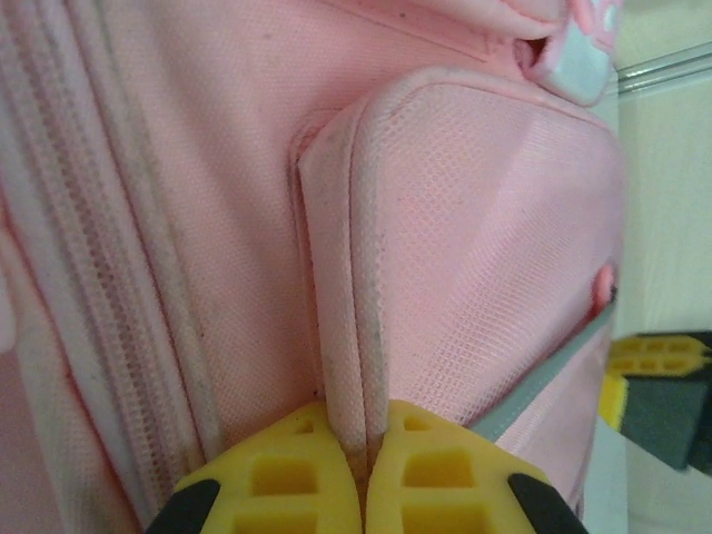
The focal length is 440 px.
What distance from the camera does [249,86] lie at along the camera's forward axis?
83 millimetres

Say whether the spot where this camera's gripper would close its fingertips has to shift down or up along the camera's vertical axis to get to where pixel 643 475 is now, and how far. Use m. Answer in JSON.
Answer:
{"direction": "down", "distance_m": 0.268}

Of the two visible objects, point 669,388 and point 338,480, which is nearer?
point 338,480

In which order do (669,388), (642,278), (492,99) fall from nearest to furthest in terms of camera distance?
(492,99) < (669,388) < (642,278)

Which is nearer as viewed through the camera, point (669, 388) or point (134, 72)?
point (134, 72)

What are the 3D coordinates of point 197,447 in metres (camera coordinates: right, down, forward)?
(-0.029, 0.033, 0.080)

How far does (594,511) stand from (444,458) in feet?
1.864

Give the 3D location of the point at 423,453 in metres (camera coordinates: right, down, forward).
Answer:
(0.011, 0.031, 0.072)

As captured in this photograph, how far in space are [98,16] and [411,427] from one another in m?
0.084

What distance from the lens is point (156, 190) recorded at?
0.072 meters

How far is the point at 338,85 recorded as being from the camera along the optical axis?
4.24 inches

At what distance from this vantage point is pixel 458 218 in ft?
0.354

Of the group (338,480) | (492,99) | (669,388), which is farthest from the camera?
(669,388)

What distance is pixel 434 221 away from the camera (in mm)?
100

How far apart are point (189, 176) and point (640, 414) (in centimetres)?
24.5

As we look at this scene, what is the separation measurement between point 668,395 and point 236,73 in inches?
9.40

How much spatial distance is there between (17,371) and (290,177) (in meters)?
0.057

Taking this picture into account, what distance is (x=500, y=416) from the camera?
5.21 inches

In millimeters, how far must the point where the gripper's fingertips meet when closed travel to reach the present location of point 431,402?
22

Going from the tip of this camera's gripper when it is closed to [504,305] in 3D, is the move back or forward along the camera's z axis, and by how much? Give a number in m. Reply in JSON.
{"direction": "forward", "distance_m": 0.040}

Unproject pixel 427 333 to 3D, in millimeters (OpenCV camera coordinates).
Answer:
(17, 16, 104)

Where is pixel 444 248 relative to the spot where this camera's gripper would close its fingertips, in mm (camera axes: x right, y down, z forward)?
(19, -39, 12)

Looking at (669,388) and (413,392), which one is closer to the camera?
(413,392)

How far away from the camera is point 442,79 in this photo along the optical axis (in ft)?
0.322

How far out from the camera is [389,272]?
0.085 meters

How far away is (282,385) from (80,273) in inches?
1.69

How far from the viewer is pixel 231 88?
0.079 meters
